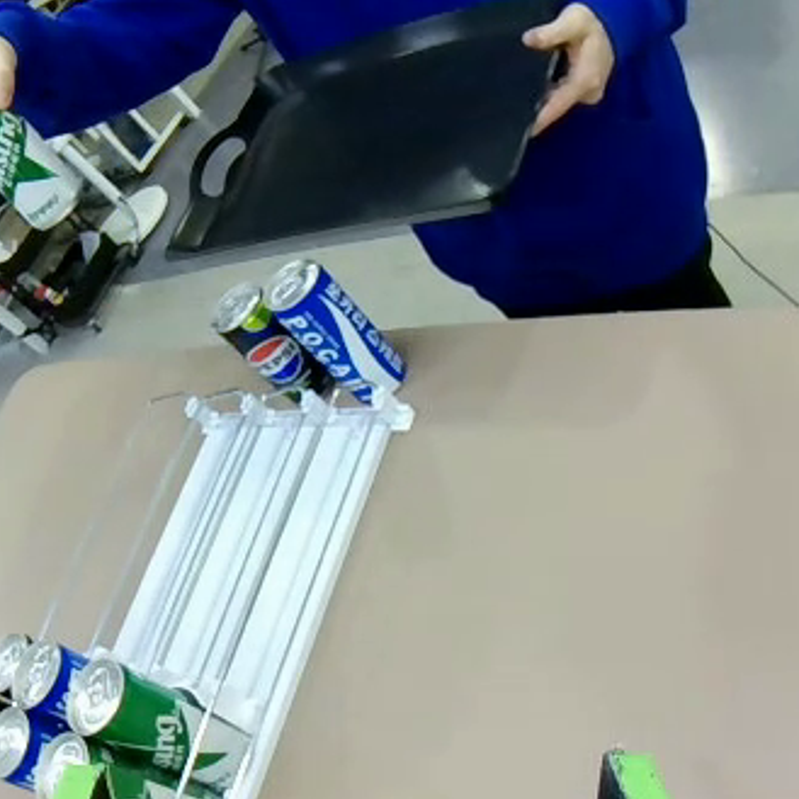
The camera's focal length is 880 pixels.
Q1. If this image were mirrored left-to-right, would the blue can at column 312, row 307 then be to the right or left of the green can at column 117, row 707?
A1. Left

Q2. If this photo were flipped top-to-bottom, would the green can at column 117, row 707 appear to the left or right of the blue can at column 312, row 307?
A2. Left

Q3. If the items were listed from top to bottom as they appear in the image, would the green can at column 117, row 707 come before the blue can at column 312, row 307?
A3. No

